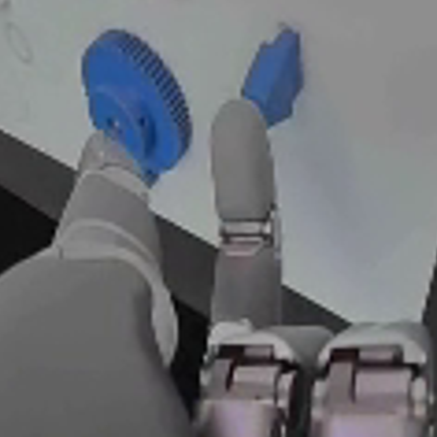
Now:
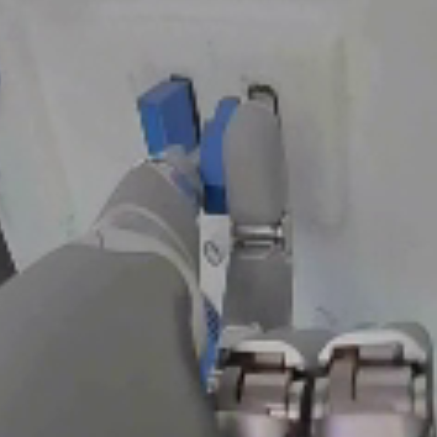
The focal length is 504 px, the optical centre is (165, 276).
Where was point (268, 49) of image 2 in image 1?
out of view
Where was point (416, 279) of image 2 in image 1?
out of view
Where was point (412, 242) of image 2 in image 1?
out of view
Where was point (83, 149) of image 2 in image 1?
out of view
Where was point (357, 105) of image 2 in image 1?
out of view
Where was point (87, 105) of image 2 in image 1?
out of view
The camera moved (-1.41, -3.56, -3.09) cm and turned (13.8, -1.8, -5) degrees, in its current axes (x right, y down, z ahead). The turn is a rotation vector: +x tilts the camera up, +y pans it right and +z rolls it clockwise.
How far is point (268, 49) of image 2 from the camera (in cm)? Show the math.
Match in image 1: out of view, so can't triangulate
Depth ≈ 14.5 cm
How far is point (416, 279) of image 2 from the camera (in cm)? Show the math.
Match in image 1: out of view, so can't triangulate
Depth ≈ 15.4 cm
